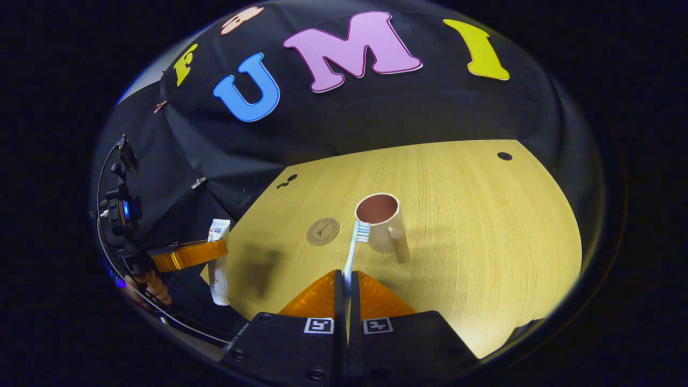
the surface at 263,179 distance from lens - 95 cm
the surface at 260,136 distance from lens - 69 cm
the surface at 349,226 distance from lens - 41 cm
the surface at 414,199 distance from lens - 39 cm
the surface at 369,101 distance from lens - 48 cm
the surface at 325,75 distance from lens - 41 cm
